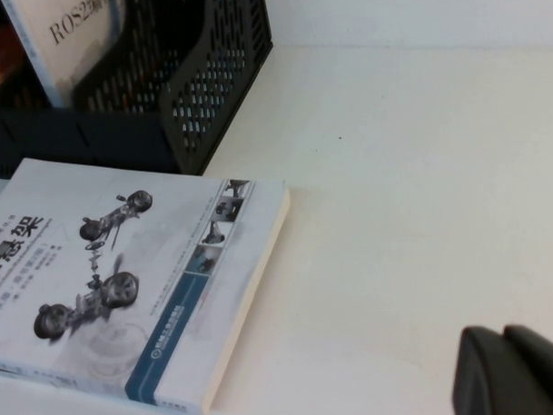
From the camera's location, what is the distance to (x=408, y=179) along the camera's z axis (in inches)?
18.53

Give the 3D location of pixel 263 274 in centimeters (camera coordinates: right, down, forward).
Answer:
(-1.0, 5.2, 42.5)

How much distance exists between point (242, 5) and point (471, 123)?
263 millimetres

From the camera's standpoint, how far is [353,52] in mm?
623

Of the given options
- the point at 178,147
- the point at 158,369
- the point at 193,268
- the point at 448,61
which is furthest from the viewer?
the point at 448,61

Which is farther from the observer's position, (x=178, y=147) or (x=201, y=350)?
(x=178, y=147)

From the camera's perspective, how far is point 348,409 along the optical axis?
341mm

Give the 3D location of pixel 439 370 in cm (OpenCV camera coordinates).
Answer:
(10.3, 10.3, 34.9)

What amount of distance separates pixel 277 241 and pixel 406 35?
30.0 cm

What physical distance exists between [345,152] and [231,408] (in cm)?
25.5

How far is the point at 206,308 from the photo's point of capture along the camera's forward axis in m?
0.376

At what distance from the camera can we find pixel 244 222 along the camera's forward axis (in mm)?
427

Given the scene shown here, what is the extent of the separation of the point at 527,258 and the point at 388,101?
0.724 feet

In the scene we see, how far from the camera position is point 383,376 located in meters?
0.352

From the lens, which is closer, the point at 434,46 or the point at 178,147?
the point at 178,147

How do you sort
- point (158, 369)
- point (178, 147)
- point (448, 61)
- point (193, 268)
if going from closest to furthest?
point (158, 369), point (193, 268), point (178, 147), point (448, 61)

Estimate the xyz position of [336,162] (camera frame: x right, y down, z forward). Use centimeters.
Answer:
(5.4, -4.1, 50.1)

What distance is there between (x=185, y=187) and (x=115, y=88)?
0.446 ft

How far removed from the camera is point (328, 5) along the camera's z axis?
0.608m

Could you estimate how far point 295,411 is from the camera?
0.345 metres

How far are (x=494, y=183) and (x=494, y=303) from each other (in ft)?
0.386

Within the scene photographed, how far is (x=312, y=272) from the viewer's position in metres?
0.418

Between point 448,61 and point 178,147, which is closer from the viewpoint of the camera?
point 178,147
